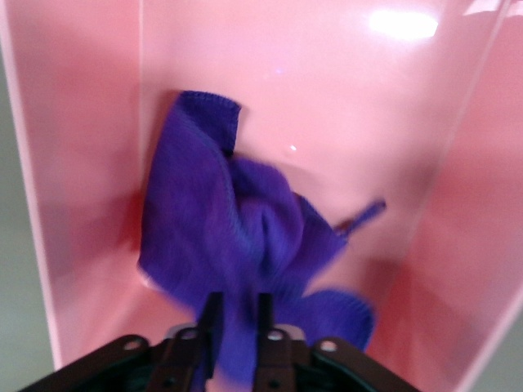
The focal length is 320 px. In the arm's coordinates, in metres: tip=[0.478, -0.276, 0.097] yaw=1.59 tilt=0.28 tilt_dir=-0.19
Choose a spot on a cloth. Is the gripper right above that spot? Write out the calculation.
Cloth: at (221, 220)
Spot straight below the gripper: (242, 312)
Error right in the picture: about -0.014 m
Error up in the picture: about 0.036 m
Picture right, in the arm's axes = (cos(yaw), sin(yaw)) = (cos(1.59), sin(1.59)) = (-0.019, 1.000)
Picture up, in the arm's axes = (-sin(yaw), cos(yaw)) = (-1.000, -0.019)
Move = error right * picture right + error up * picture up = -0.014 * (-0.019, 1.000) + 0.036 * (-1.000, -0.019) = (-0.036, -0.015) m
Goal = tip + move = (0.478, -0.276) + (-0.036, -0.015) = (0.442, -0.291) m
Distance to move = sqrt((-0.036)^2 + (-0.015)^2) = 0.039 m
Lined up (within 0.02 m)? 0.039 >= 0.02, so no
